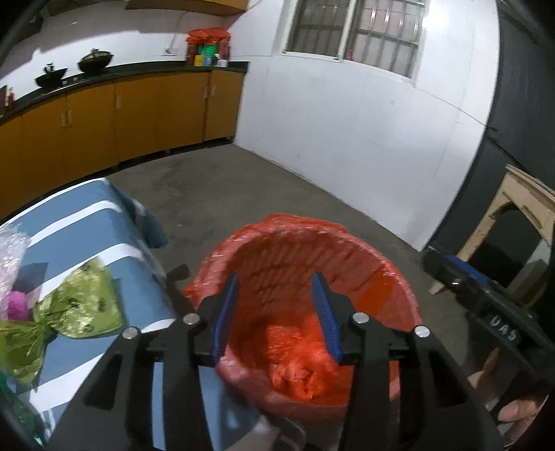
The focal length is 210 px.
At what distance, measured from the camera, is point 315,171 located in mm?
1561

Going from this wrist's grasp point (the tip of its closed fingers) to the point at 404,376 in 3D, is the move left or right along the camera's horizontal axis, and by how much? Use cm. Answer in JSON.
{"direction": "right", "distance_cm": 4.9}

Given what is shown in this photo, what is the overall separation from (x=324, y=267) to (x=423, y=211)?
112.7 cm

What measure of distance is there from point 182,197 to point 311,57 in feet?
4.399

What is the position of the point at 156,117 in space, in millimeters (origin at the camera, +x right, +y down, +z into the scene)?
(-921, -848, 1281)

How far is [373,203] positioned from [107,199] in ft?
4.678

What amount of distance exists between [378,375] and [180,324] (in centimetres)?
7.1

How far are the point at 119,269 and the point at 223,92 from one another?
6.151 ft

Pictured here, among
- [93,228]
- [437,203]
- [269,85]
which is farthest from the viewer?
[269,85]

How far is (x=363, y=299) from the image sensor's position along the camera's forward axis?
1.082ft

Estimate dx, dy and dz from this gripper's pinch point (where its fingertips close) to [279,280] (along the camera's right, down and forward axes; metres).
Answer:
(0.004, 0.059, 0.242)

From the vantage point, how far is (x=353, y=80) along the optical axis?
3.516ft

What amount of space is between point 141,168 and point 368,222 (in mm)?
1731

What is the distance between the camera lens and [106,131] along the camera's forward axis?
3.373ft

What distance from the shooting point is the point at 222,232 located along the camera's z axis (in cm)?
103.4

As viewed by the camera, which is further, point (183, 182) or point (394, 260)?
point (183, 182)

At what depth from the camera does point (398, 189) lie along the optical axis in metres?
1.178

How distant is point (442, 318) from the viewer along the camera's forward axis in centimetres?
78.7

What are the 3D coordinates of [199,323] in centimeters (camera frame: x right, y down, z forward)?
(-2.9, 3.6, 7.2)

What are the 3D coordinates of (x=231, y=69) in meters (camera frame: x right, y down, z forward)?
(-0.398, -1.397, 1.467)

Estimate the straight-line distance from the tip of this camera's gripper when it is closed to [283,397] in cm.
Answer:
10.3

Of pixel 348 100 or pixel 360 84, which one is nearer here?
pixel 360 84

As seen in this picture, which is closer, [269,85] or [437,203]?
[437,203]

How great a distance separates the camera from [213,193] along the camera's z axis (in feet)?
4.199

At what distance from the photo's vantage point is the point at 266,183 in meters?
1.499

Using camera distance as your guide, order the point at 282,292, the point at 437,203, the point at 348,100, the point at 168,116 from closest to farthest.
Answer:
the point at 282,292
the point at 437,203
the point at 348,100
the point at 168,116

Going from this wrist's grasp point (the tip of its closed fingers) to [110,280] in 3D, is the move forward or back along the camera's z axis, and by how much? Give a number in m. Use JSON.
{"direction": "forward", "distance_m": 0.042}
